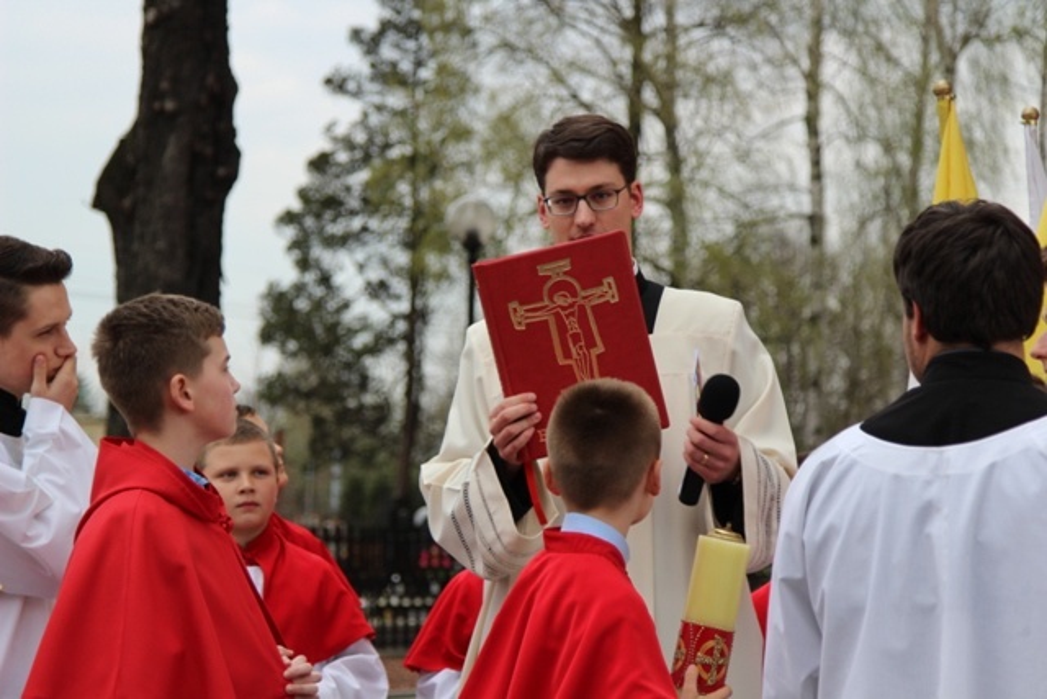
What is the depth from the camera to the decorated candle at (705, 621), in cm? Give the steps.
Opposite edges: (731, 531), (699, 692)
Physical size parallel to the image plane ~ 35.4 cm
Apparent size = sqrt((731 - 699)**2 + (692 - 531)**2) = 164 px
Focal length ~ 1670 px
Distance = focal length * physical size / apparent size = 1670 * 35.4 / 164 = 360.5 cm
